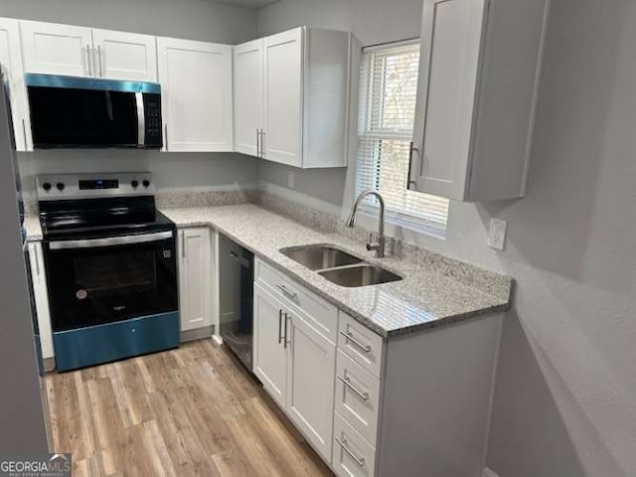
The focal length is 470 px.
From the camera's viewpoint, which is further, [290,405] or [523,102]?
[290,405]

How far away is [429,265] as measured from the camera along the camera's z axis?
2348 millimetres

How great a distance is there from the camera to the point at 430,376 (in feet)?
6.00

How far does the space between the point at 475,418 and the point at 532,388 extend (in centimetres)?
28

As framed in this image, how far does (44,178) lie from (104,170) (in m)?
0.40

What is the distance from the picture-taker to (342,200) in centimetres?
298

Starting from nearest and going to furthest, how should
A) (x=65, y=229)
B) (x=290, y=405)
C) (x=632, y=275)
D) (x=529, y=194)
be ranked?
(x=632, y=275) → (x=529, y=194) → (x=290, y=405) → (x=65, y=229)

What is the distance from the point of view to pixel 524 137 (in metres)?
1.79

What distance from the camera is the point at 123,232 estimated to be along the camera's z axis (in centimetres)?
297

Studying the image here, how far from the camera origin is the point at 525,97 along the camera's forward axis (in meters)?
1.74

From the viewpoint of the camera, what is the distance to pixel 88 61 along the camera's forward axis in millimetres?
2988

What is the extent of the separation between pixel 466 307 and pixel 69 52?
2.78m

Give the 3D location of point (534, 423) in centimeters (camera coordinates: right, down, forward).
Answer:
(88, 76, 192)

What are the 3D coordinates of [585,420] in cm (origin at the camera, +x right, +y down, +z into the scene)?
(98, 67, 173)

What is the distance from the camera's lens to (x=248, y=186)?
13.3 feet

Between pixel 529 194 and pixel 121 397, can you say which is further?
pixel 121 397

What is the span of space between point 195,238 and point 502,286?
2063mm

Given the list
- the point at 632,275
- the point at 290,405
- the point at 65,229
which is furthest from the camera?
the point at 65,229

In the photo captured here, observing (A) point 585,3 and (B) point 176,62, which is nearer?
(A) point 585,3

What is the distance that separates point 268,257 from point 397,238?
702 mm

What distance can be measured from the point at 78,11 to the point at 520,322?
3.29 meters

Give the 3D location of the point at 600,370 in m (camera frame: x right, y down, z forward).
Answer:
(1.00, 0.47, 1.67)

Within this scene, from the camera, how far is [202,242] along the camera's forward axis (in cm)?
328
